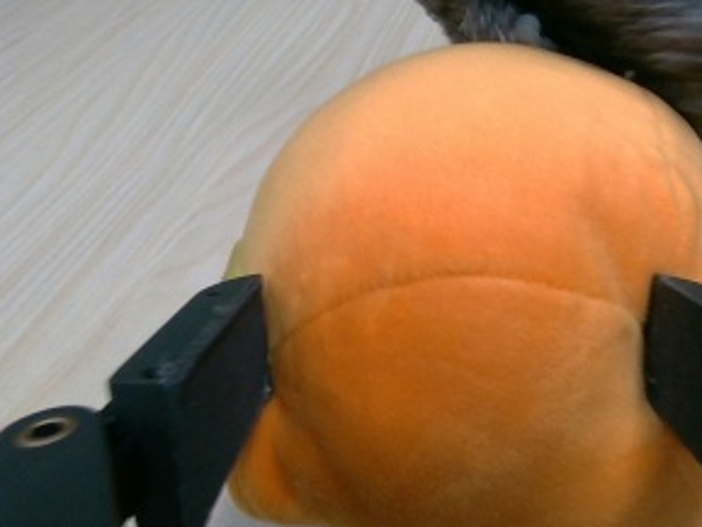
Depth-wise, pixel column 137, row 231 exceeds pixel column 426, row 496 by 15.9 centimeters.
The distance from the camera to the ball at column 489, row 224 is 8.4 centimeters.
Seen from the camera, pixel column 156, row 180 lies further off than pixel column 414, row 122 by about 17.5 centimeters.
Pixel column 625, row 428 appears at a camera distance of 8.2 centimeters.
